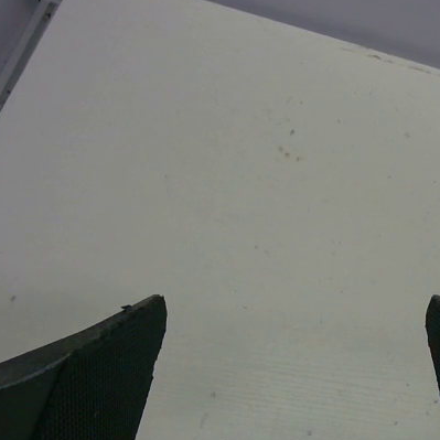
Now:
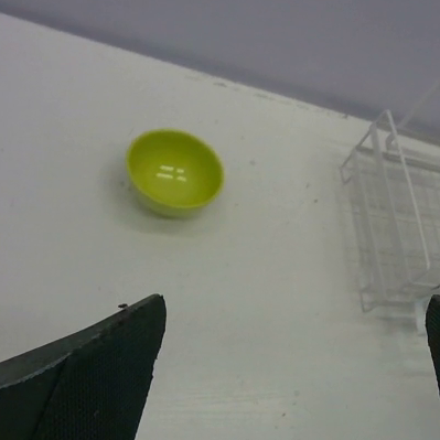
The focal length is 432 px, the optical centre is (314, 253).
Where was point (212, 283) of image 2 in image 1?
[362, 254]
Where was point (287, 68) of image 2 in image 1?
out of view
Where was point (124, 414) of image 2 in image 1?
on the gripper
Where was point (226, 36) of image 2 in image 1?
[386, 4]
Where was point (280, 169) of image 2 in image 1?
[435, 143]
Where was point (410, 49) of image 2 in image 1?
out of view
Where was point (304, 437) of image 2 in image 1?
out of view
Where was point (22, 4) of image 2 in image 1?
out of view
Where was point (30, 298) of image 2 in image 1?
[193, 249]
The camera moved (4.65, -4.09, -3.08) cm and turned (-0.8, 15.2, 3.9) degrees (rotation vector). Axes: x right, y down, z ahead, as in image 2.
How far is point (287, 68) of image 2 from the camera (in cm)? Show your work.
Same point in image 1: out of view, so can't triangulate
Depth ≈ 70.7 cm
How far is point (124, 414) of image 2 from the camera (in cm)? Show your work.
Same point in image 1: it moves with the camera, so can't triangulate
Depth ≈ 11.9 cm
